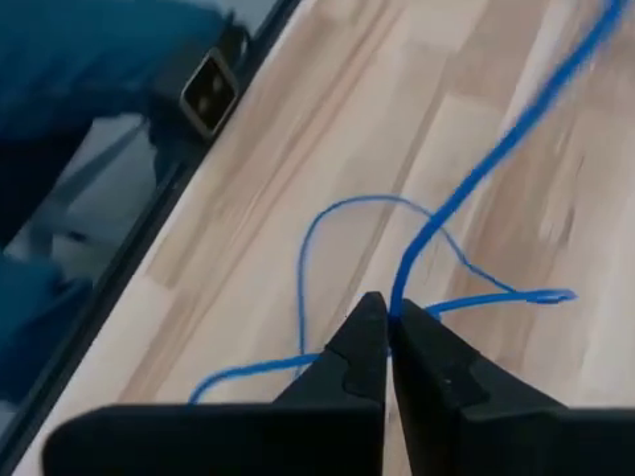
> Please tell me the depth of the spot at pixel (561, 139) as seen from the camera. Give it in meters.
0.270 meters
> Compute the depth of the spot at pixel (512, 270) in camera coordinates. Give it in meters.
0.248 meters
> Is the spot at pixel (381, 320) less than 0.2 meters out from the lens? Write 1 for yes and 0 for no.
1
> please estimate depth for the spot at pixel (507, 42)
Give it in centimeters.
30.2 centimeters
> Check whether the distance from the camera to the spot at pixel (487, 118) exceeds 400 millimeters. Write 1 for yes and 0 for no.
0
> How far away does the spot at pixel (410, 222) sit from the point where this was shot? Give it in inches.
10.6 inches
